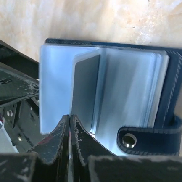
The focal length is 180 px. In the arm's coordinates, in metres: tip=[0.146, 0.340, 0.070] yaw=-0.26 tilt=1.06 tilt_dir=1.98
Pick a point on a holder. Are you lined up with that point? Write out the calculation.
Holder: pixel (132, 84)
Going straight down, the gripper lands at: (104, 111)
Gap right in the picture: about 0.030 m
Gap up in the picture: about 0.028 m
Picture right, in the arm's axes = (cos(yaw), sin(yaw)) = (cos(-0.26), sin(-0.26)) = (0.966, -0.257)
Picture up, in the arm's axes = (-sin(yaw), cos(yaw)) = (0.257, 0.966)
Move = gap right * picture right + gap up * picture up = 0.030 * (0.966, -0.257) + 0.028 * (0.257, 0.966) = (0.036, 0.019) m
New position = tip + move = (0.146, 0.340) + (0.036, 0.019) = (0.182, 0.359) m
Distance to move = sqrt(0.036^2 + 0.019^2) = 0.041 m
Lined up (within 0.02 m)? 0.041 >= 0.02, so no
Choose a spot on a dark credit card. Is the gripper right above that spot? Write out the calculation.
Dark credit card: pixel (85, 90)
Going straight down, the gripper lands at: (104, 111)
Gap right in the picture: about -0.002 m
Gap up in the picture: about 0.021 m
Picture right, in the arm's axes = (cos(yaw), sin(yaw)) = (cos(-0.26), sin(-0.26)) = (0.966, -0.257)
Picture up, in the arm's axes = (-sin(yaw), cos(yaw)) = (0.257, 0.966)
Move = gap right * picture right + gap up * picture up = -0.002 * (0.966, -0.257) + 0.021 * (0.257, 0.966) = (0.003, 0.021) m
New position = tip + move = (0.146, 0.340) + (0.003, 0.021) = (0.149, 0.361) m
Distance to move = sqrt(0.003^2 + 0.021^2) = 0.021 m
Lined up (within 0.02 m)? 0.021 >= 0.02, so no
